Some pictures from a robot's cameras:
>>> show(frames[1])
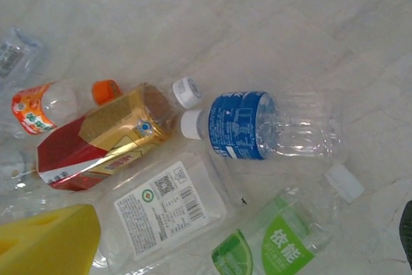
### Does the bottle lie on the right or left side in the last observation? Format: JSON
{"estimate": "right"}

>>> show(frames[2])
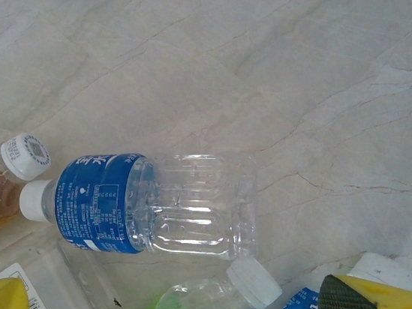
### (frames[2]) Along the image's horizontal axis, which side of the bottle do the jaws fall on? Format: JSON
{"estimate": "right"}

